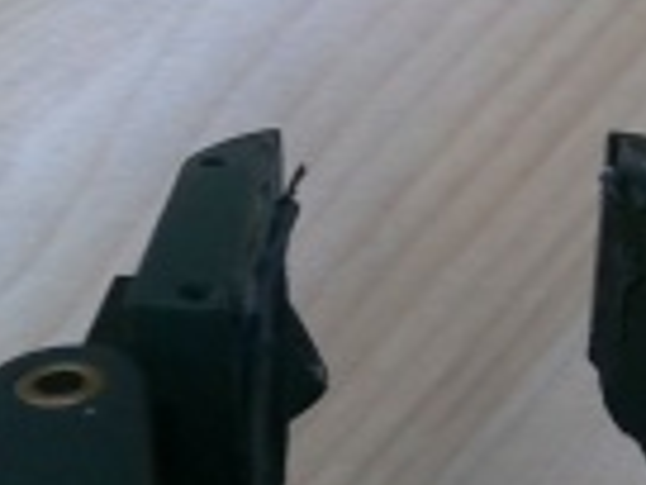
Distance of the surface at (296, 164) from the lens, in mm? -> Approximately 153 mm
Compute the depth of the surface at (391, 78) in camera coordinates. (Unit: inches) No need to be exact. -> Approximately 6 in
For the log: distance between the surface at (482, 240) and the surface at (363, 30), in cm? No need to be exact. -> Approximately 4 cm
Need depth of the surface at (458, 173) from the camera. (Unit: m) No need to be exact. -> Approximately 0.16 m
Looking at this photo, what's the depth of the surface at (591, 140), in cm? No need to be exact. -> Approximately 16 cm
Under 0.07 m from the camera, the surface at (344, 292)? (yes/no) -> No
